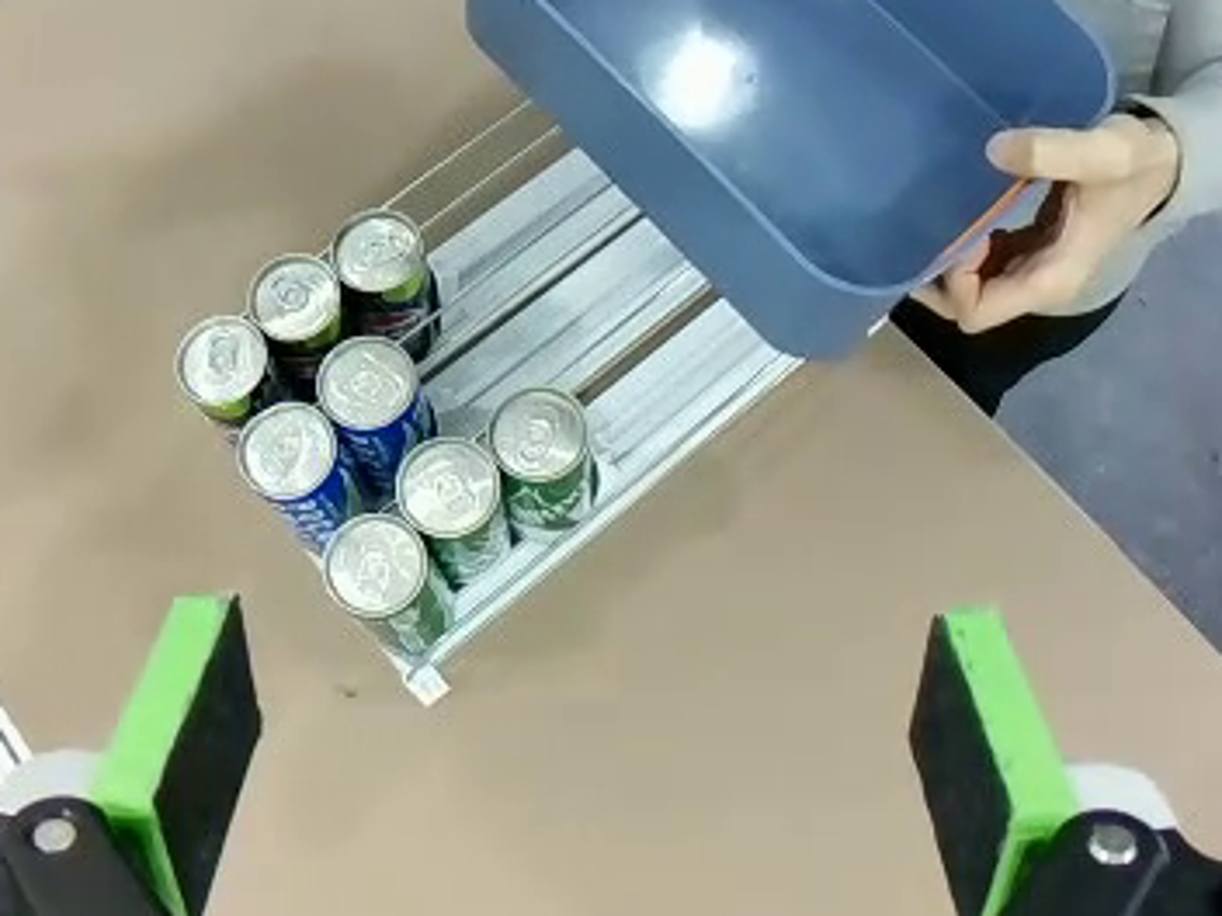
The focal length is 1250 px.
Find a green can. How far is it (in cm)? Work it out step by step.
Position in the image: (543, 442)
Endpoints: (500, 471), (592, 451)
Span in pixels = √((592 − 500)² + (471 − 451)²) = 94 px
Actual span ≈ 4.7 cm
Depth = focal length × actual span ÷ span in pixels = 1250 × 4.7 ÷ 94 = 62.5 cm
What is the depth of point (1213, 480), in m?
1.652
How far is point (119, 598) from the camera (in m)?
0.731
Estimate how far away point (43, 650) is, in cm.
71.7
